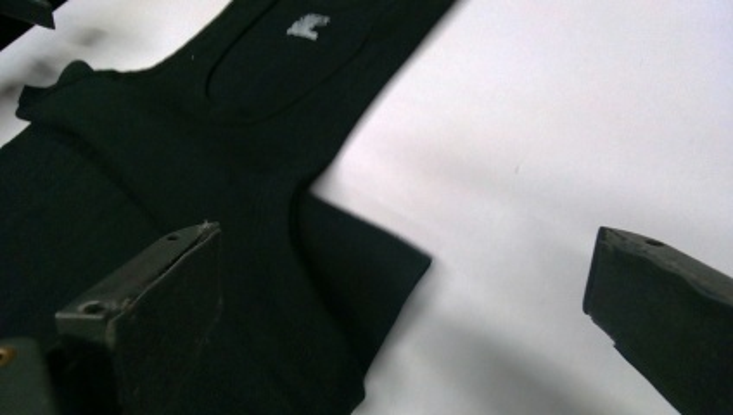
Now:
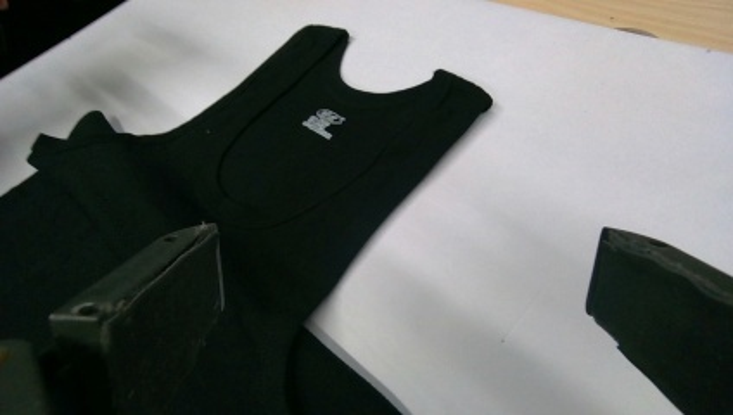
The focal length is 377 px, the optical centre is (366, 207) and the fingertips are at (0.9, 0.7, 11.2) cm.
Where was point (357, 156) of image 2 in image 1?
[345, 45]
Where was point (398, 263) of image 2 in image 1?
[398, 126]
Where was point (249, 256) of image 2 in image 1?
[245, 147]
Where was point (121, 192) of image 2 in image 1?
[111, 120]
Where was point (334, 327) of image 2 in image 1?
[339, 190]
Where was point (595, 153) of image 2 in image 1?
out of view
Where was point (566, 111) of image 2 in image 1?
out of view
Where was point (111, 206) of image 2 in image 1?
[102, 134]
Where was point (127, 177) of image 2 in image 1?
[114, 106]
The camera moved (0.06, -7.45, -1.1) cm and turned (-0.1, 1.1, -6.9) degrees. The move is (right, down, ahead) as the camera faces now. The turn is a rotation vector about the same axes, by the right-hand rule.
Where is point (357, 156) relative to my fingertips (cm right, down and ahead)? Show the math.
In image 1: (345, 45)
Lens distortion: small
With the camera's turn undone = (345, 45) rotated by (0.1, -1.1, 6.9) degrees = (357, 42)
Disparity in y = 42 - 156 = -114 px
Pixels from centre = 42 - 207 = -165 px
Depth = (focal length * move down - pixels from centre * move ahead) / disparity = (377 * (-7.45) - (-165) * (-1.1)) / (-114) = (-2808.65 - 181.5) / (-114) = -2990.15 / (-114) = 26.2 cm
Right of the camera = (x - centre x) * depth / focal length = (357 - 366) * 26.2 / 377 = -0.6 cm
Down from the camera = (y - centre y) * depth / focal length = (156 - 207) * 26.2 / 377 = -3.5 cm
Offset = (right, down, depth) - fingertips = (-0.6, -3.5, 26.2) - (0.9, 0.7, 11.2) = (-1.5, -4.2, 15.0) cm
Is that point where the fingertips would close? no
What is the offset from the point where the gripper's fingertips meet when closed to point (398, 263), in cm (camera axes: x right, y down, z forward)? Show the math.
In image 1: (398, 126)
Lens distortion: small
With the camera's turn undone = (398, 126) rotated by (0.1, -1.1, 6.9) degrees = (400, 129)
Disparity in y = 129 - 263 = -134 px
Pixels from centre = 129 - 207 = -78 px
Depth = (focal length * move down - pixels from centre * move ahead) / disparity = (377 * (-7.45) - (-78) * (-1.1)) / (-134) = (-2808.65 - 85.8) / (-134) = -2894.45 / (-134) = 21.6 cm
Right of the camera = (x - centre x) * depth / focal length = (398 - 366) * 21.6 / 377 = 1.8 cm
Down from the camera = (y - centre y) * depth / focal length = (263 - 207) * 21.6 / 377 = 3.2 cm
Offset = (right, down, depth) - fingertips = (1.8, 3.2, 21.6) - (0.9, 0.7, 11.2) = (0.9, 2.5, 10.4) cm
Is that point where the fingertips would close? no
